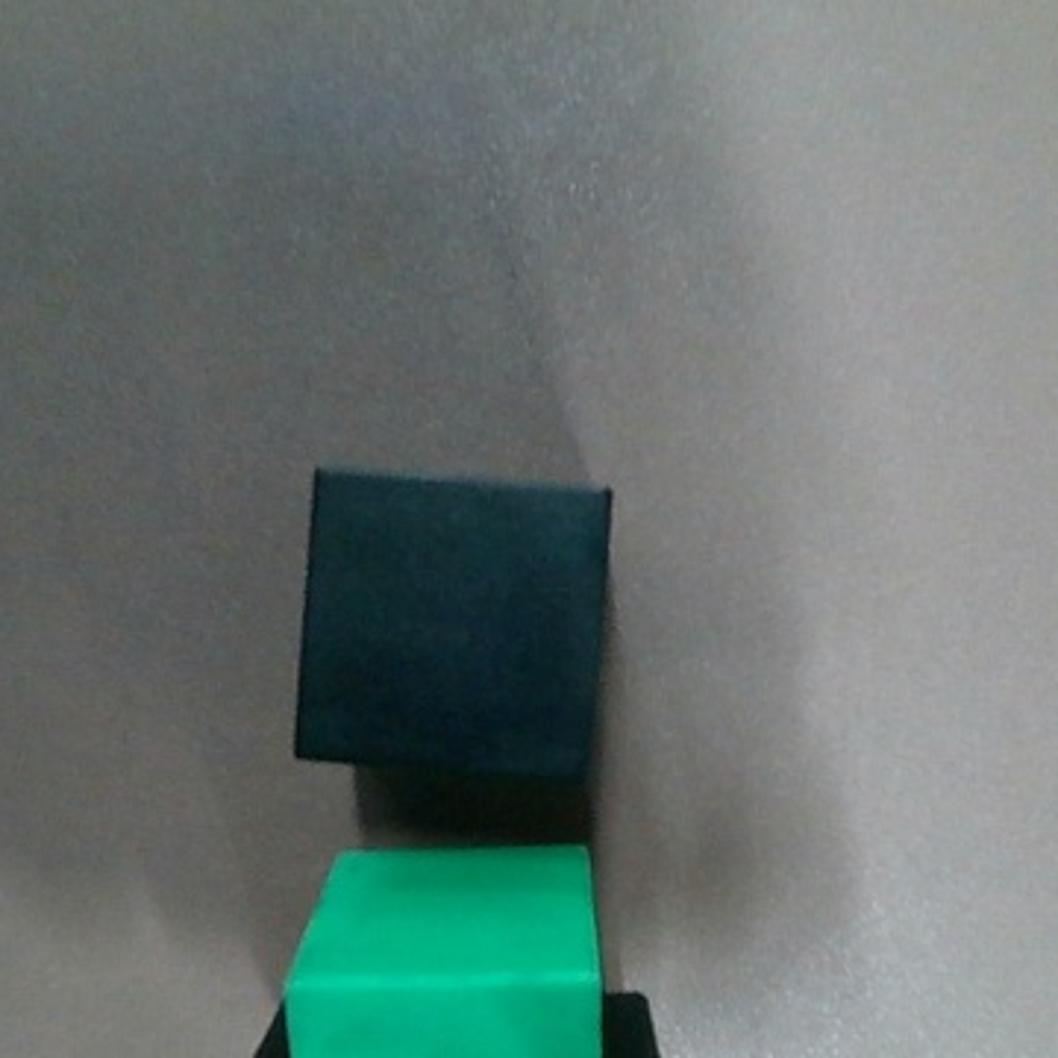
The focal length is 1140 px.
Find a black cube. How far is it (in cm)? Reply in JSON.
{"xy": [456, 592], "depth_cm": 12.7}
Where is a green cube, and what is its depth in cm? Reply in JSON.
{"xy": [445, 994], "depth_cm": 12.3}
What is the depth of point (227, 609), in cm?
16.8
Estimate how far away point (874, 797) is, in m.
0.17
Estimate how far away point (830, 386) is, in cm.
16.5
